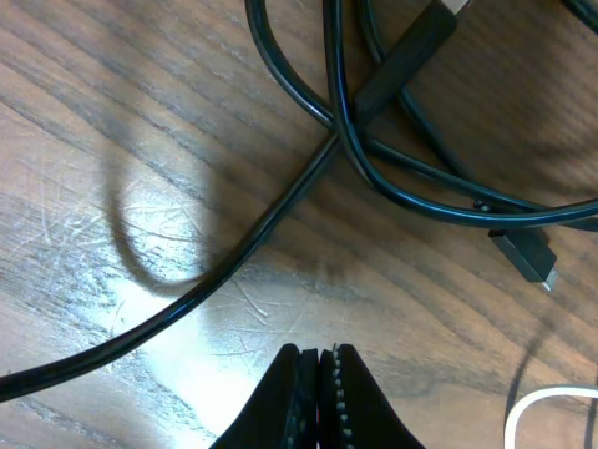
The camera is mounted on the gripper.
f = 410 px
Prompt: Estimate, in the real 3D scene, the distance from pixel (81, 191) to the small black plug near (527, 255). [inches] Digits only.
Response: 5.0

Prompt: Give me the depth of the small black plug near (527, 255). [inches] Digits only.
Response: 4.6

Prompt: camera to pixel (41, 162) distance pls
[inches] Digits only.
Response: 4.3

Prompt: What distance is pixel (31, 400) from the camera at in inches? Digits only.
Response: 4.9

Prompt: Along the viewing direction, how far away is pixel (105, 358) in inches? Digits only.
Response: 4.6

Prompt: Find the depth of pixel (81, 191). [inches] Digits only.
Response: 4.3

